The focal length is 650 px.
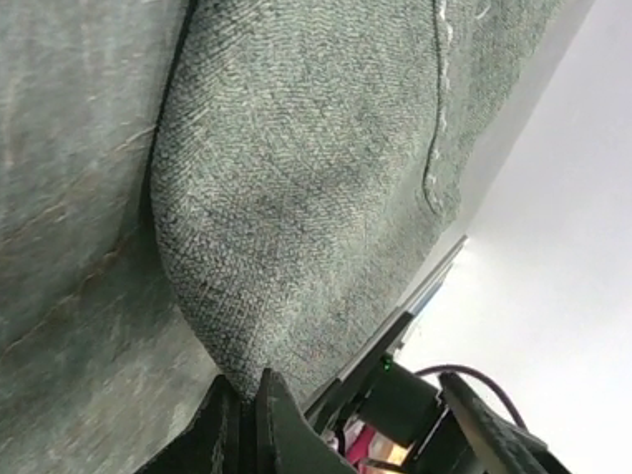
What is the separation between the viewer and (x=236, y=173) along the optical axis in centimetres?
12.5

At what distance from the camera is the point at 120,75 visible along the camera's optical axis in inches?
3.86

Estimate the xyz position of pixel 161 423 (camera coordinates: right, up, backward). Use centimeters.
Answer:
(-4.8, -5.8, -19.4)

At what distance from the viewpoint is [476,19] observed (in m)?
0.205

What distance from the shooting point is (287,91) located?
0.422 ft

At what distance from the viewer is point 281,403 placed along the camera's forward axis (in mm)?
116

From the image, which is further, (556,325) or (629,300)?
(556,325)

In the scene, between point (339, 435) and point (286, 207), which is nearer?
point (286, 207)

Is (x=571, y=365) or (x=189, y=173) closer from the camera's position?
(x=189, y=173)

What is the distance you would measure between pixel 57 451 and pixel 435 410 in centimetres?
44.7

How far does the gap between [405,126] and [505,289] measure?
2.257 feet

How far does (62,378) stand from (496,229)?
72.9 centimetres

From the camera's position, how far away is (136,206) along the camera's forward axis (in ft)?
0.395

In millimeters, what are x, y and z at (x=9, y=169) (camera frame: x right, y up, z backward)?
(-42, 9, -87)

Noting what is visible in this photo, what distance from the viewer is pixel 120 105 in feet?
0.333

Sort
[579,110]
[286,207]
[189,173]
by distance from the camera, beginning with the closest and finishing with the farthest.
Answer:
1. [189,173]
2. [286,207]
3. [579,110]

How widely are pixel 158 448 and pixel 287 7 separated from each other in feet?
0.480

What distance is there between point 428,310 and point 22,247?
0.812 m

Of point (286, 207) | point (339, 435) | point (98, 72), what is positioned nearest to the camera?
point (98, 72)

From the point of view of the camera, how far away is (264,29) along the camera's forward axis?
0.375 ft

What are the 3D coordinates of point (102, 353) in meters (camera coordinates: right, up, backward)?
(-0.047, -0.025, -0.137)

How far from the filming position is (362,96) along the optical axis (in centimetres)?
15.5

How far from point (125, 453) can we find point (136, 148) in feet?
0.349
